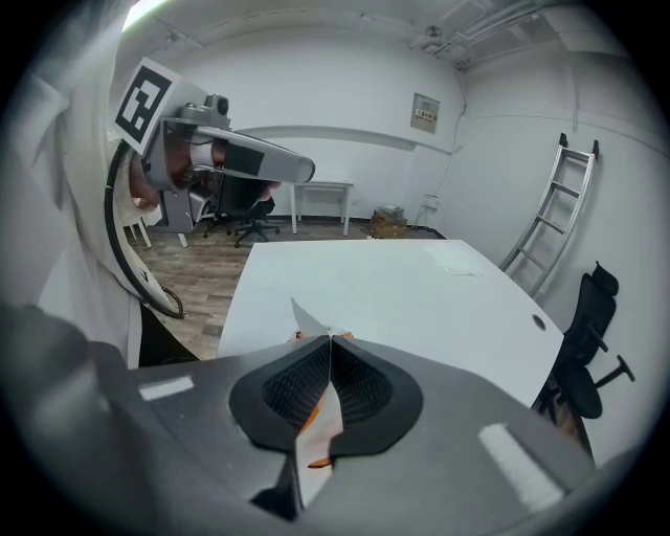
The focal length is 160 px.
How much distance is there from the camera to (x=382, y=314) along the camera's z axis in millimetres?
288

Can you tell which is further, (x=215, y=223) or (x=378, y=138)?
(x=215, y=223)

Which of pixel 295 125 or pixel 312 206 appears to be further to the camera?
pixel 312 206

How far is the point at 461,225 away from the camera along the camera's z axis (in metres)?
1.890

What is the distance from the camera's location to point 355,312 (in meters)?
0.292

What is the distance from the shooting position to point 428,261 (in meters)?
0.440

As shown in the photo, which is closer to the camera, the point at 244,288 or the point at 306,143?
the point at 244,288

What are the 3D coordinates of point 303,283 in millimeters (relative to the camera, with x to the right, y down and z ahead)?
(-77, 45, 355)

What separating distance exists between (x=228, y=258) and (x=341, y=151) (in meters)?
2.030

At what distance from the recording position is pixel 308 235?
82.35 inches

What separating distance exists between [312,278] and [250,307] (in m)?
0.150

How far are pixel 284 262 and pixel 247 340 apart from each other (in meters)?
0.228

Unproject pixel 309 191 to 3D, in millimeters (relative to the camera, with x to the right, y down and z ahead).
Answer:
(-405, -1092, 2222)

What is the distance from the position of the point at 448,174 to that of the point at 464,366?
2.839m

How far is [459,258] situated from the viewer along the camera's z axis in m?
0.471

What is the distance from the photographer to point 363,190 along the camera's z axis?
2.224m

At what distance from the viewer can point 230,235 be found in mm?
2102
